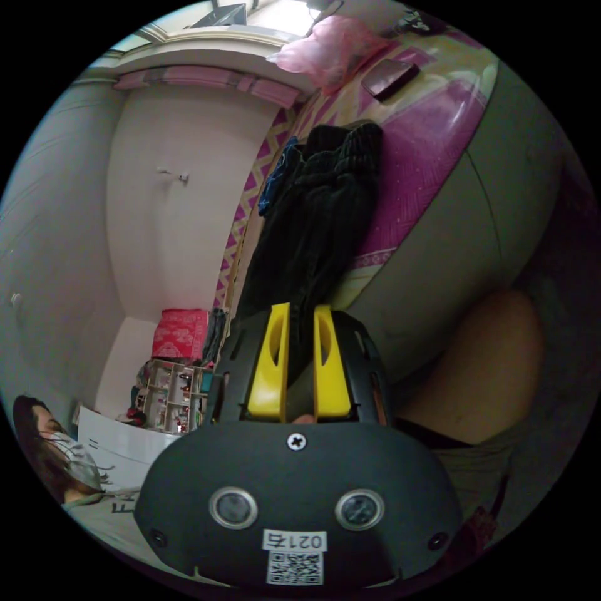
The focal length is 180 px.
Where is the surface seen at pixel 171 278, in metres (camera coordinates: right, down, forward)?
(-2.346, -0.480, 2.645)

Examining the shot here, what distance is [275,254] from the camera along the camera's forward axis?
0.298 meters

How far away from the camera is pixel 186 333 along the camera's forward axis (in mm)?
2942

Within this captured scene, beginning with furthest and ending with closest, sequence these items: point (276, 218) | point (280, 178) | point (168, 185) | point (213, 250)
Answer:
1. point (213, 250)
2. point (168, 185)
3. point (280, 178)
4. point (276, 218)

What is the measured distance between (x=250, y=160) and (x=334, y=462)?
249.5cm

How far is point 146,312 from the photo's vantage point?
306.7cm

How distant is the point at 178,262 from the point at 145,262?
65.8 centimetres

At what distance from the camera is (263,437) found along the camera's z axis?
0.147 feet

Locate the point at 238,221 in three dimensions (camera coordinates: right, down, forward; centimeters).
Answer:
(-88.7, -115.9, 221.5)

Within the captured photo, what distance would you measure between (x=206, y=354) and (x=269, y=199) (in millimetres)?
1107

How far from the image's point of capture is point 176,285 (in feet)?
9.081

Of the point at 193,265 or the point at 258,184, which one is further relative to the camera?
the point at 193,265

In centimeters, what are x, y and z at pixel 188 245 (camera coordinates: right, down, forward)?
(-175.3, -92.6, 229.8)

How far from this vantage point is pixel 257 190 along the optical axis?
1.941m

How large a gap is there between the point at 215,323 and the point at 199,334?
7.570 feet

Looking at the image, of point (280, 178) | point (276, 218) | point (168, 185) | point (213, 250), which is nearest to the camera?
point (276, 218)

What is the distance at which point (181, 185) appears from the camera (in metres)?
1.668

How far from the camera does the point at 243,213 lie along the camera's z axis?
2.137 meters

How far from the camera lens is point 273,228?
0.285 m

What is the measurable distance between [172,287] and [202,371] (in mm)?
1698

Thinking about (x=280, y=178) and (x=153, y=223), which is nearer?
(x=280, y=178)

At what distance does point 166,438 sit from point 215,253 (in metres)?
2.899
